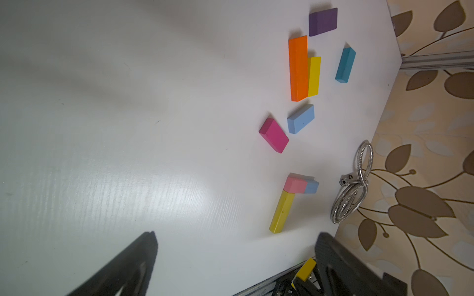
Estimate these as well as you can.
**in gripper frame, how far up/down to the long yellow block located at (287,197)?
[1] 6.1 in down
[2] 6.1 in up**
[1]

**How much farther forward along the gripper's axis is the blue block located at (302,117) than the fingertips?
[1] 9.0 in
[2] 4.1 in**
[1]

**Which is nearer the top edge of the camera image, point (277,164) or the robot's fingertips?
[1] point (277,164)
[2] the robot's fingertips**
[1]

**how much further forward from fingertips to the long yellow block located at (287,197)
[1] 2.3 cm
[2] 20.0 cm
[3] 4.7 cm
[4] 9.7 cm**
[2]

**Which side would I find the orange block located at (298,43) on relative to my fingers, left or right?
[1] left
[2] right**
[2]

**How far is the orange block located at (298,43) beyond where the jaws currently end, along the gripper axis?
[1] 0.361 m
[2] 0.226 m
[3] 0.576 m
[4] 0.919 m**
[2]

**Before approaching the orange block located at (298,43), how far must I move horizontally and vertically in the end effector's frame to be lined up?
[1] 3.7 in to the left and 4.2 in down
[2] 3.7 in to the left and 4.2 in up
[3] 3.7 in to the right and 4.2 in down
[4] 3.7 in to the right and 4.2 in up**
[4]

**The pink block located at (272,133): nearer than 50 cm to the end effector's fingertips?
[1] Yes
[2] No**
[1]

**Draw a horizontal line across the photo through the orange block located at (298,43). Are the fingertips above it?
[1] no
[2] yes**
[1]

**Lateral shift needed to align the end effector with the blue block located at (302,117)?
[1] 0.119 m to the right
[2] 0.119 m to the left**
[1]

